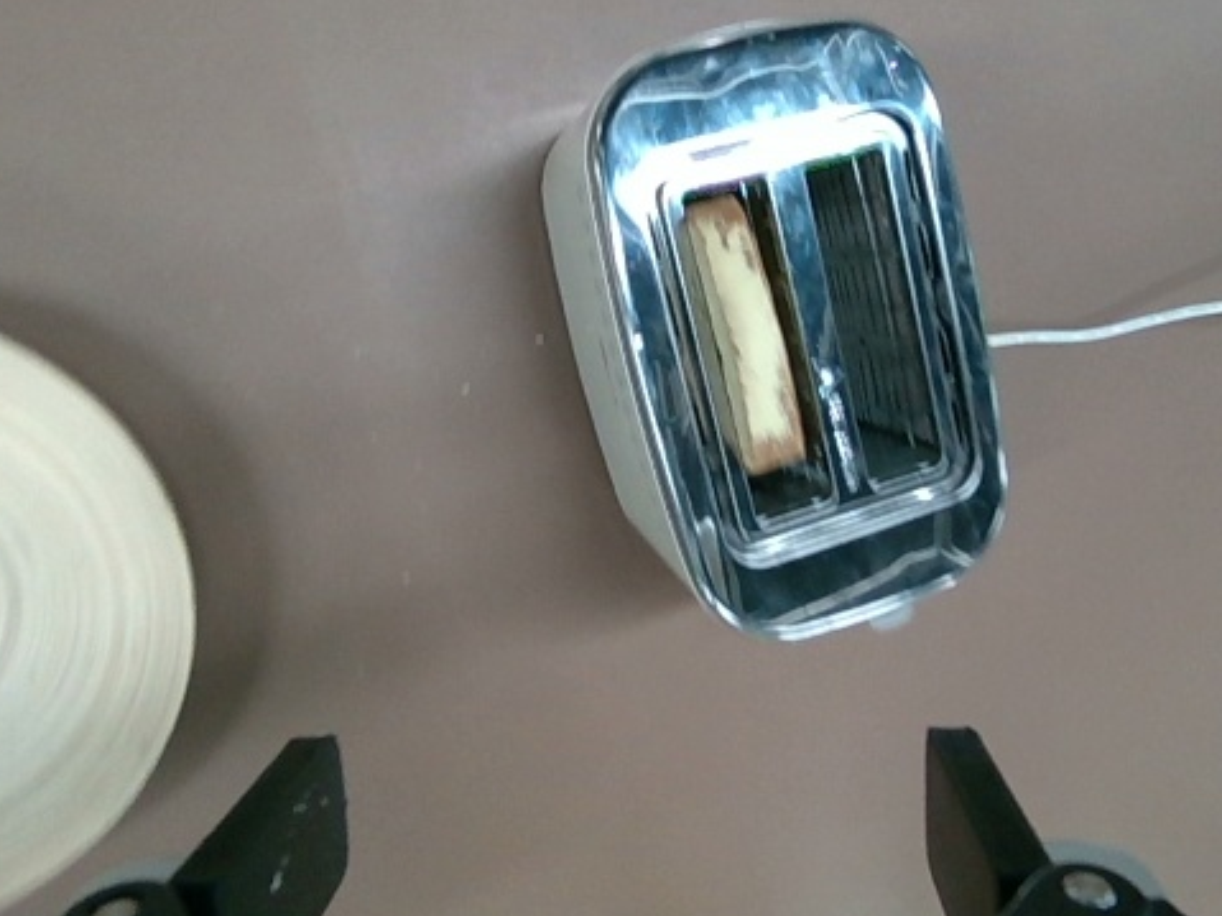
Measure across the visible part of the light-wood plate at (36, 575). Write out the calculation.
Actual span ≈ 26.2 cm
Edges: (36, 355), (36, 884)
Apparent span = 884 - 355 = 529 px
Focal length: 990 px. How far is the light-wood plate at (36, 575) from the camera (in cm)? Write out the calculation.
Depth = focal length · actual span / apparent span = 990 · 26.2 / 529 = 49.0 cm
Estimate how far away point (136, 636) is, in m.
0.47
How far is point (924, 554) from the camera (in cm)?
42.4
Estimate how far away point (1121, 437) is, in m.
0.66
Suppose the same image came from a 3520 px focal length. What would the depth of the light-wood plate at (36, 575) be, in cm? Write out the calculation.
Depth = focal length · actual span / apparent span = 3520 · 26.2 / 529 = 174.3 cm
